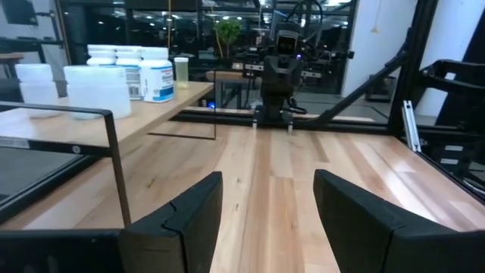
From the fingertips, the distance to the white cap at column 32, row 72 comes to 319 mm.
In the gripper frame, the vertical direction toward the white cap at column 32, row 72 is up.
